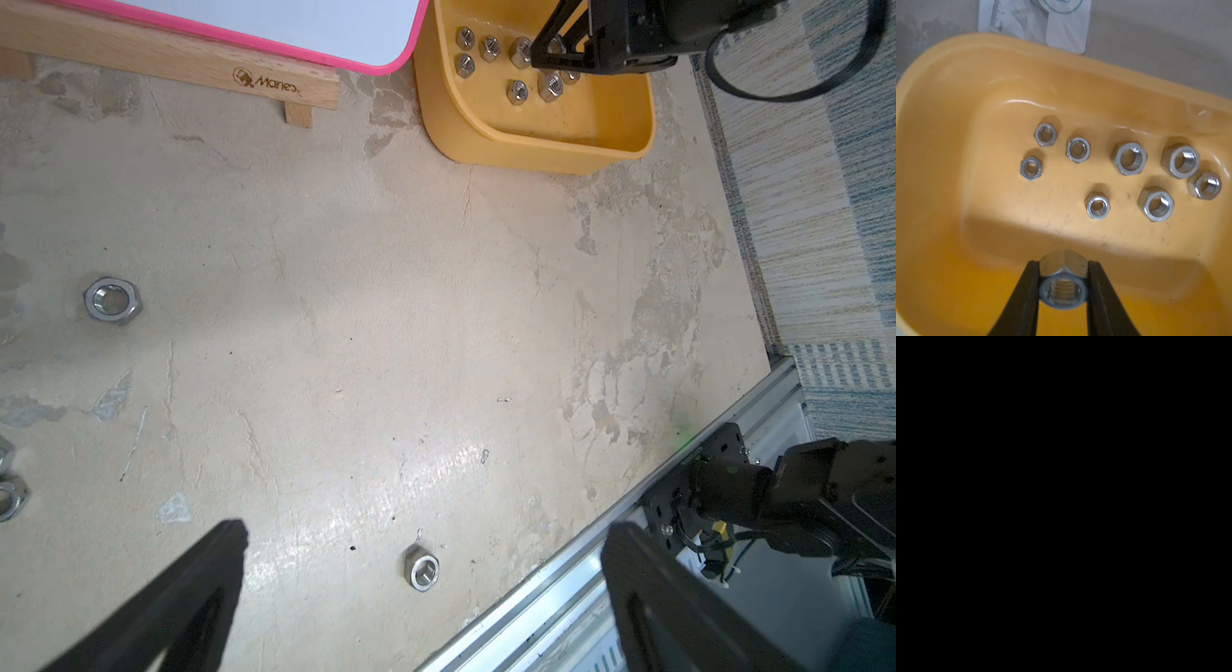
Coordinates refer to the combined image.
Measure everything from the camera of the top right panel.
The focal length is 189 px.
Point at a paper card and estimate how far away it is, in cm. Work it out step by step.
Pixel: (1037, 23)
Endpoints: (978, 21), (1089, 27)
Size in pixels = sqrt((1089 - 978)^2 + (27 - 21)^2) = 111 px
Actual size ≈ 8.3 cm
Distance = focal length * actual size / size in pixels = 189 * 8.3 / 111 = 14.1 cm
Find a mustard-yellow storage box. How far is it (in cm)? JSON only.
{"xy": [929, 204], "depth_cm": 12.4}
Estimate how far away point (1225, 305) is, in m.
0.149
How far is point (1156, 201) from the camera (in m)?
0.160
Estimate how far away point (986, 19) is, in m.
0.139
